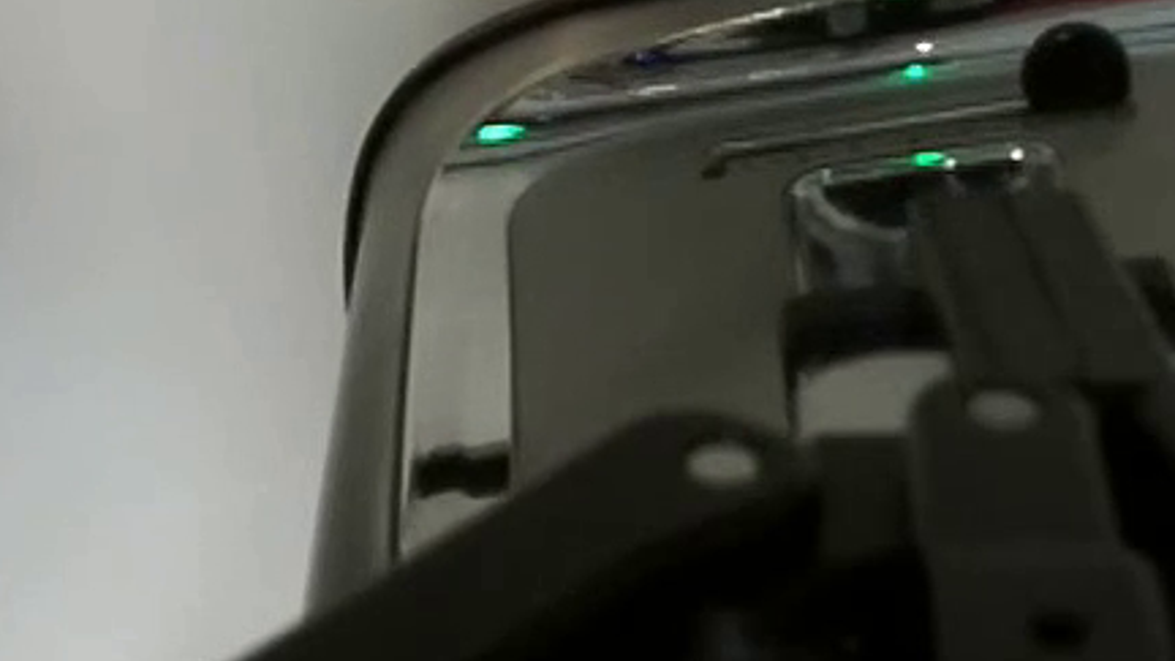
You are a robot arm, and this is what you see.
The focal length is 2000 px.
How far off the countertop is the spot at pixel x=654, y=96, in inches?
1.8 inches
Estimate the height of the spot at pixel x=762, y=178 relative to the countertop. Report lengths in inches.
2.5 inches
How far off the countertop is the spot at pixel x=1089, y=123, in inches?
2.4 inches
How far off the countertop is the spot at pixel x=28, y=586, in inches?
0.0 inches
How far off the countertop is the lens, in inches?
11.3 inches
